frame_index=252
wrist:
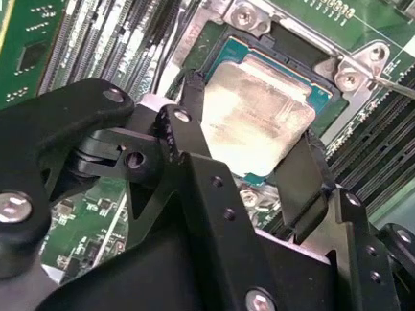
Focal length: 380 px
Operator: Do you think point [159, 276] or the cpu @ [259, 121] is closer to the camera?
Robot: point [159, 276]
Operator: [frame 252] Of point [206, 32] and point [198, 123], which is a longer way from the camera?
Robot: point [206, 32]
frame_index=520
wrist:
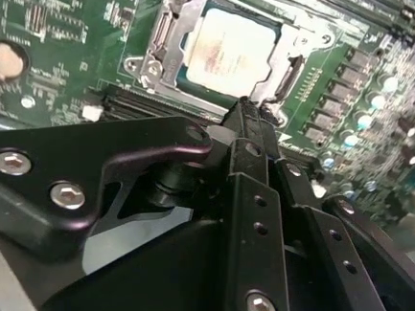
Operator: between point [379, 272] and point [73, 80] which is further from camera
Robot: point [73, 80]
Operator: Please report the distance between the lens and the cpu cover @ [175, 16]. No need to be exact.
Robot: around 0.20 m
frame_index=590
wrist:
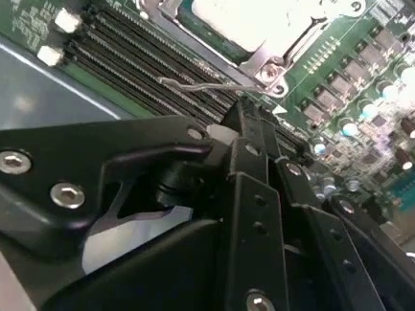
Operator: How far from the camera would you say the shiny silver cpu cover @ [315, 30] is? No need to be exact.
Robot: around 0.18 m
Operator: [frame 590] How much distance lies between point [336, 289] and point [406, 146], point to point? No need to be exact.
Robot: around 0.18 m
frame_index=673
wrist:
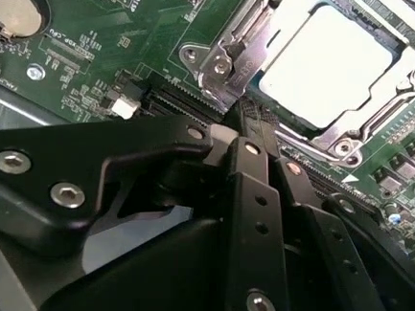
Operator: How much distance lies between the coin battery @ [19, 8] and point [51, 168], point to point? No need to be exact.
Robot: around 0.10 m
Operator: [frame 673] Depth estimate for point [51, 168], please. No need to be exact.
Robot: around 0.08 m
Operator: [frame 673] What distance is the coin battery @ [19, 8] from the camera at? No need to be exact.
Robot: around 0.15 m
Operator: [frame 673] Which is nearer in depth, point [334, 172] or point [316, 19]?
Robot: point [316, 19]
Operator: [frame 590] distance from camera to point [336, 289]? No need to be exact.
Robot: around 0.08 m
